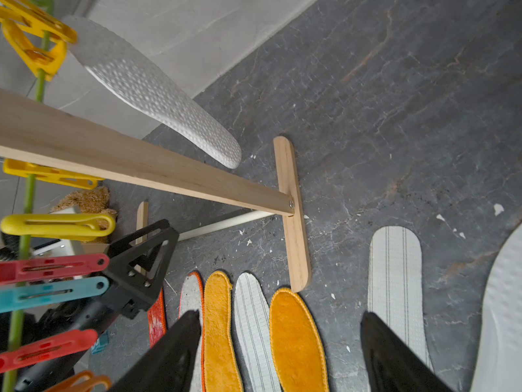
Input: Which would a tape measure from the camera show a bigger reading for, the yellow clip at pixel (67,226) or the white insole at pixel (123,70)?
Output: The white insole.
Input: In pixel coordinates where y counts downward from the top row, which of the white insole or the yellow clip has the larger y value?
Output: The yellow clip.
Input: If the gripper closed right now aiming at the yellow clip, on which side of the gripper, from the camera's view, would the yellow clip be left behind, right or left?
Output: Left.
Input: After a horizontal flip of this frame, like a selfie preview, where would the white insole appear: right or left?
Output: Right.
